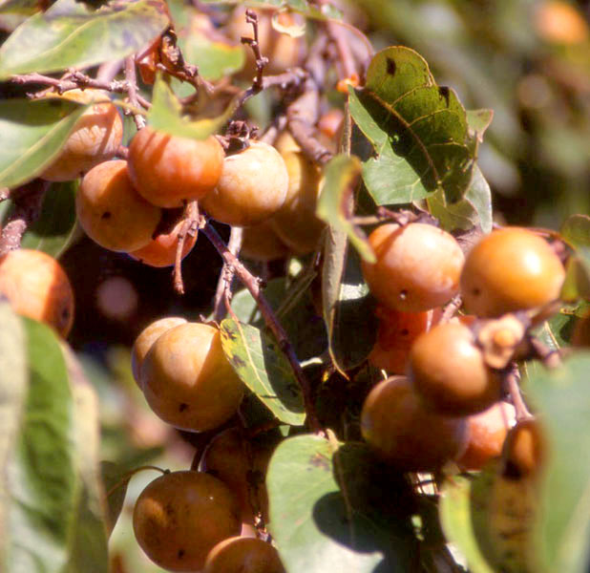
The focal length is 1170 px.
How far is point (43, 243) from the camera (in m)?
0.414
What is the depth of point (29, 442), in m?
0.288
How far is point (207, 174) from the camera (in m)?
0.343
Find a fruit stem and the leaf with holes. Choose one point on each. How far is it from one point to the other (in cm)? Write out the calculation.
Fruit stem: pixel (268, 320), depth ≈ 35.9 cm
Leaf with holes: pixel (412, 132), depth ≈ 38.6 cm
Gap in the image plane ≈ 7.8 cm
Depth gap = 38.6 - 35.9 = 2.7 cm
Distance = √(gap in the image plane² + depth gap²) = √(7.8² + 2.7²) = 8.3 cm
